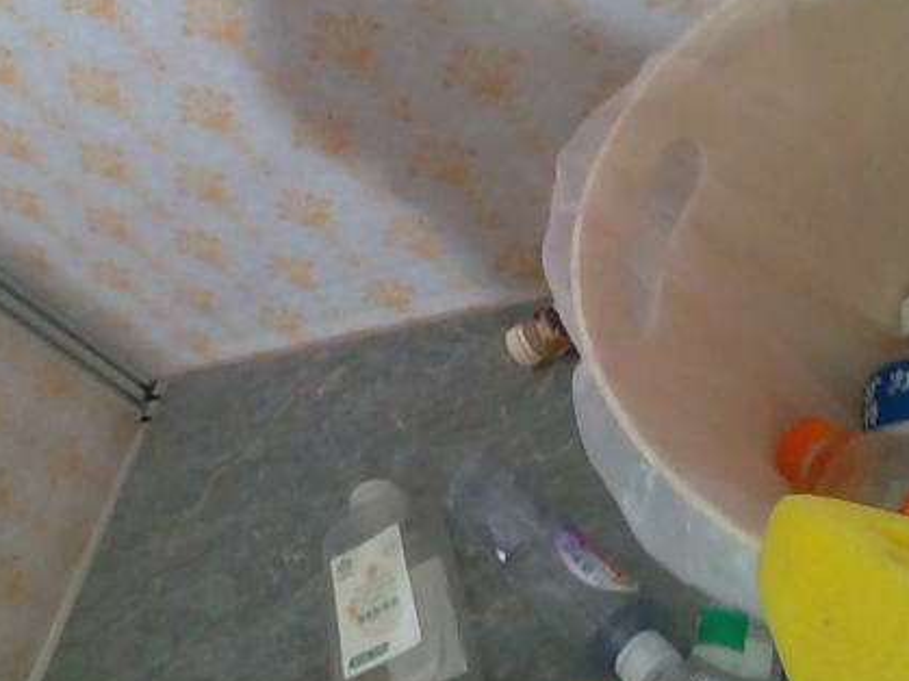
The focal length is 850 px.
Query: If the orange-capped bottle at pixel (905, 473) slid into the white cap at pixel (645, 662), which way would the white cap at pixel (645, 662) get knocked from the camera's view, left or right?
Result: Left.
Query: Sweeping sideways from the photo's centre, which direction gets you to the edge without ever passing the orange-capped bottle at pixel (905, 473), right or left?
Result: Left.
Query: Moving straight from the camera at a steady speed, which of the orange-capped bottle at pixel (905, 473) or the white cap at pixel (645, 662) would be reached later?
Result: The white cap.
